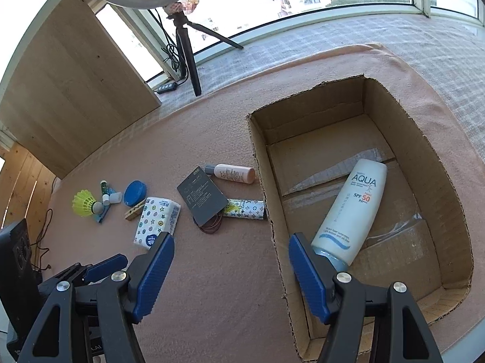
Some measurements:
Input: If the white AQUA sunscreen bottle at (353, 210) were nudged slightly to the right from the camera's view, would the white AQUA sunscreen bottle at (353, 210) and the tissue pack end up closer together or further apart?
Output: further apart
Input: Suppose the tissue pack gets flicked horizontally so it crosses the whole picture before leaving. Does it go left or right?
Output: right
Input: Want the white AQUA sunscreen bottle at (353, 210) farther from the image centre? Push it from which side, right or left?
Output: left
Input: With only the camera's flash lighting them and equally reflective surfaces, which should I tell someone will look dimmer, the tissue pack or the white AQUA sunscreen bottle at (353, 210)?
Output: the tissue pack
